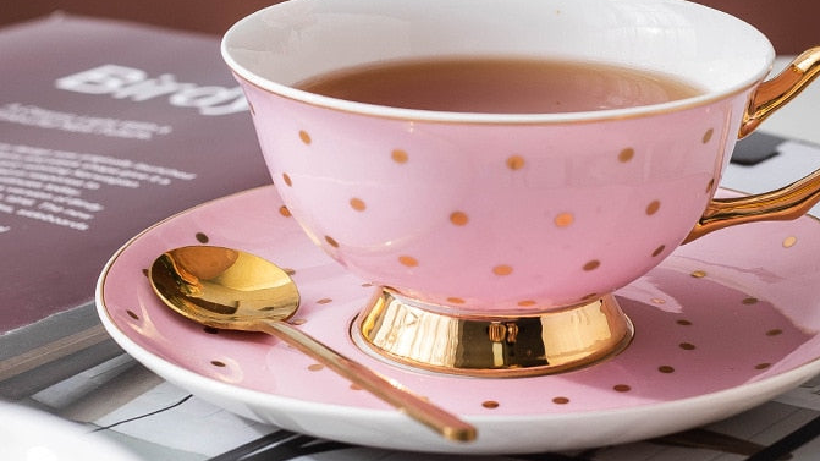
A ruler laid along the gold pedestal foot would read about 5cm.
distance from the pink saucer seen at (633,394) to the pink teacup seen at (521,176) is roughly 5cm
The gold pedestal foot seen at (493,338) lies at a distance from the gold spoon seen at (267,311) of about 5cm.
